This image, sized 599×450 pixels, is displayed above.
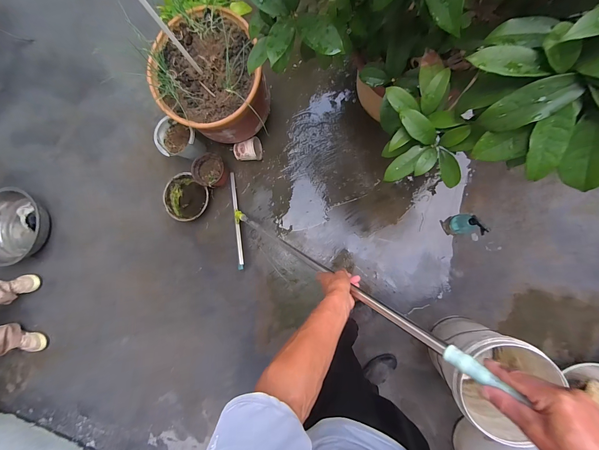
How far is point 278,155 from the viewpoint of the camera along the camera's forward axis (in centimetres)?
133.8

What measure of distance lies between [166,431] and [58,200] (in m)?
1.357

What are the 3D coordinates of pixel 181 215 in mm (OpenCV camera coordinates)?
(-622, -51, 1373)

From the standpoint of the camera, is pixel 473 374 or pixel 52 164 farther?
pixel 52 164

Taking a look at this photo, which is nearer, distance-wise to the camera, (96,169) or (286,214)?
(286,214)

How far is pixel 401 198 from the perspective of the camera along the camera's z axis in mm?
1232

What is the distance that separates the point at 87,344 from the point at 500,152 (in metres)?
1.892

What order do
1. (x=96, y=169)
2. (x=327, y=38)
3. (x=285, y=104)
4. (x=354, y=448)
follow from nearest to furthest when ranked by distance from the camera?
(x=327, y=38) < (x=354, y=448) < (x=285, y=104) < (x=96, y=169)

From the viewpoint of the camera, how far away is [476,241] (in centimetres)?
115.3

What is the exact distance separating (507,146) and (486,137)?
0.021 m

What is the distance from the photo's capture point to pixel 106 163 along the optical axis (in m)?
1.475

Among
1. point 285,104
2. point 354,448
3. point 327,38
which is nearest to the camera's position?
point 327,38

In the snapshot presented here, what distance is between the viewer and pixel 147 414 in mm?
1345

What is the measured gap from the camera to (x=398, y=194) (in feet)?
4.041

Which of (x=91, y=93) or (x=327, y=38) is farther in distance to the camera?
(x=91, y=93)

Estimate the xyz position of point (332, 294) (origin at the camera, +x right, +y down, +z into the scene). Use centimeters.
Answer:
(6.5, 13.6, 50.6)

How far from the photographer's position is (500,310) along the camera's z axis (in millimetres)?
1127

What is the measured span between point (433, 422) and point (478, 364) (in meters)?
1.093

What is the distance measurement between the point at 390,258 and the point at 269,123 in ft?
3.018

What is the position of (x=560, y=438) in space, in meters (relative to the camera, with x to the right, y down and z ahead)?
(0.255, 0.208, 0.254)

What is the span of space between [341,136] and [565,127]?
3.642 ft

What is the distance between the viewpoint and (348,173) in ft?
4.131

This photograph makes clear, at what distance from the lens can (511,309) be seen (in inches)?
44.39
